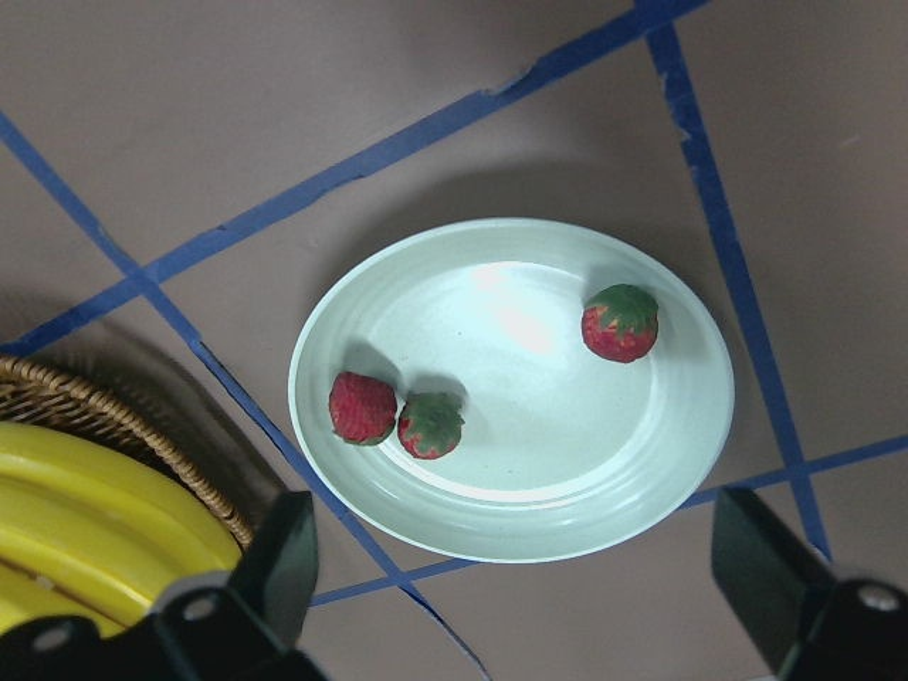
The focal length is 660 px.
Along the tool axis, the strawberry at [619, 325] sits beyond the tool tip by 0.108 meters.
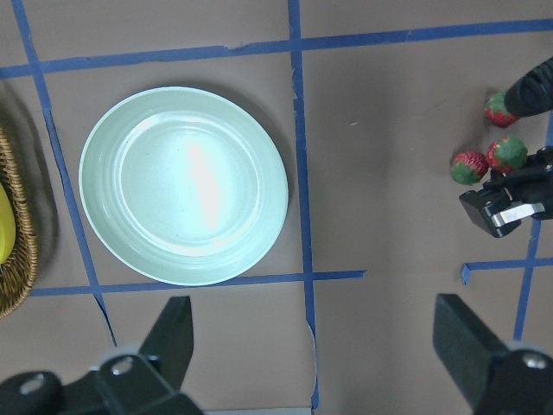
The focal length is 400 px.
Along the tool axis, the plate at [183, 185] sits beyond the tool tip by 0.244 meters.
